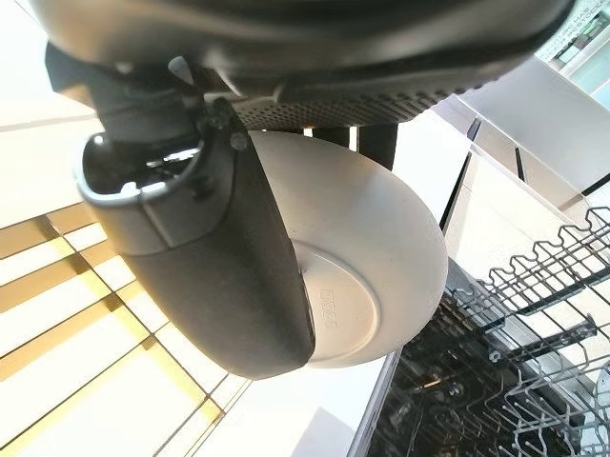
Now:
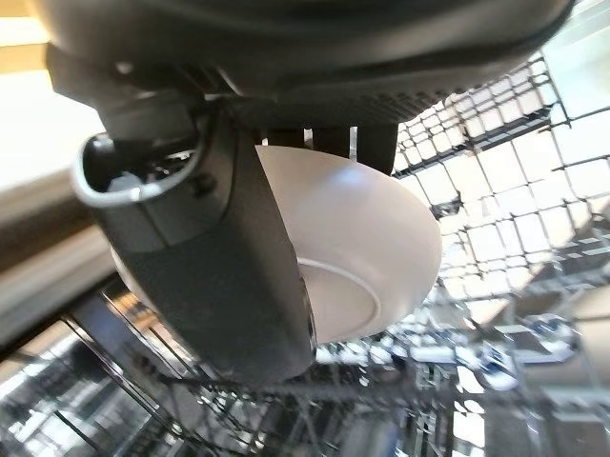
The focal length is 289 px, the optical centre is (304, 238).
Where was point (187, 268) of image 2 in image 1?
on the gripper
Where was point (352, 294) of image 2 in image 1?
moved
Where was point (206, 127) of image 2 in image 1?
on the gripper
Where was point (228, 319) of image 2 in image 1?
on the gripper
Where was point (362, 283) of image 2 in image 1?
moved
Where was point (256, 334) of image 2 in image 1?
on the gripper
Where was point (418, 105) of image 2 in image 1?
on the gripper
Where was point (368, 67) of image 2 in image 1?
on the gripper
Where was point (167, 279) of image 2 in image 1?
on the gripper
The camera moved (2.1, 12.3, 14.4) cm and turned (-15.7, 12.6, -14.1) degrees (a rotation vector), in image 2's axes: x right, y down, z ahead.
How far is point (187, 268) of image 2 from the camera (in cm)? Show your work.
Match in image 1: it moves with the camera, so can't triangulate
Depth by eye ≈ 5.5 cm
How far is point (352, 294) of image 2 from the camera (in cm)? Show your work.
Match in image 1: it moved, so can't triangulate
Depth by eye ≈ 11.3 cm
